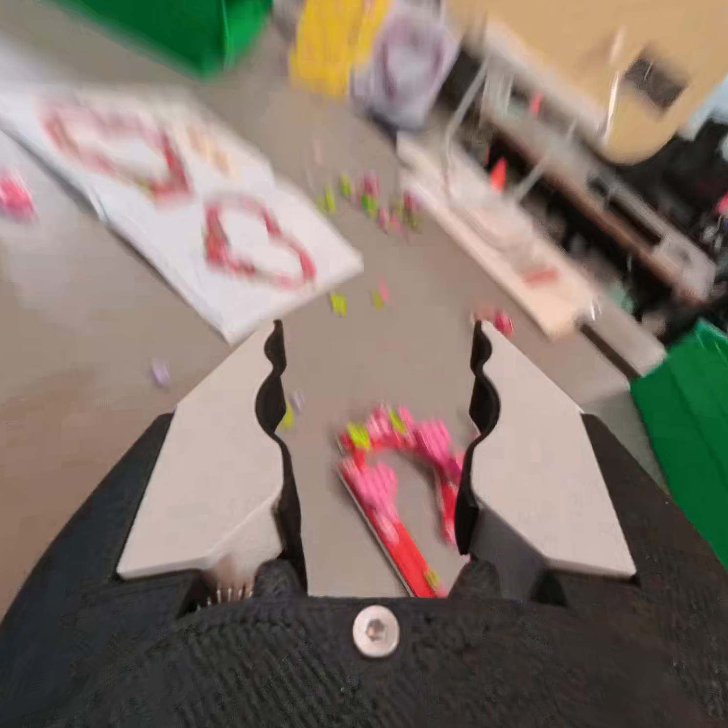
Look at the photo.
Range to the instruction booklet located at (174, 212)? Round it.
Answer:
30 cm.
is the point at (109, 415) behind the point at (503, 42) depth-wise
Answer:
No.
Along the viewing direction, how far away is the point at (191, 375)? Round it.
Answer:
24 cm.
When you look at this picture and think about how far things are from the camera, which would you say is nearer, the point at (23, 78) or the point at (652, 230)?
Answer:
The point at (23, 78).
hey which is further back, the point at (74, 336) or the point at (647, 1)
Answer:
The point at (647, 1).
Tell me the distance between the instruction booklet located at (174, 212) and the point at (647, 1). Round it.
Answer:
57 cm.
